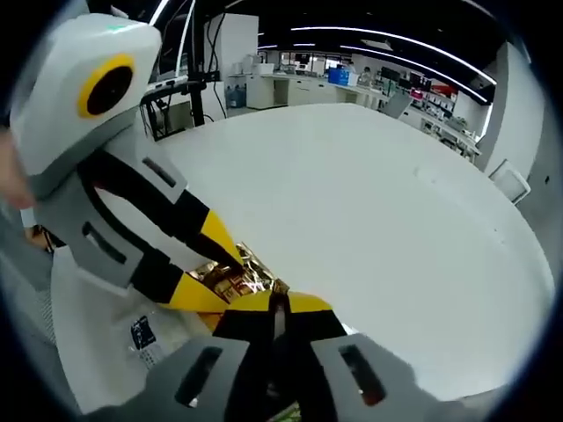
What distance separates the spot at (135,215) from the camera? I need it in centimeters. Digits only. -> 17.0
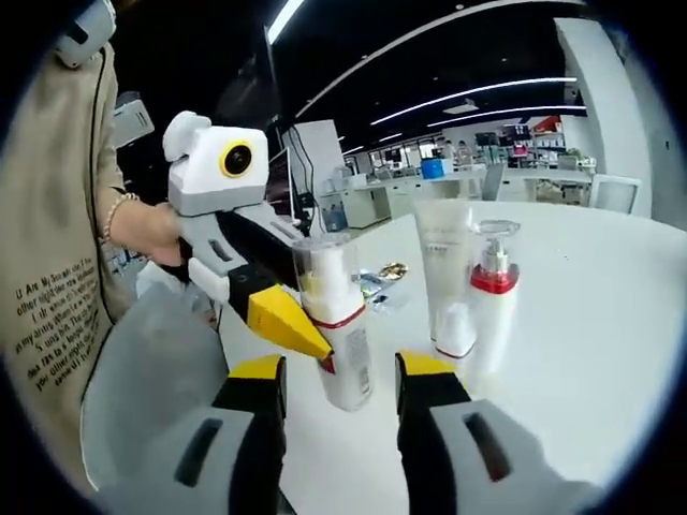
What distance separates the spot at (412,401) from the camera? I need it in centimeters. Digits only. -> 6.8
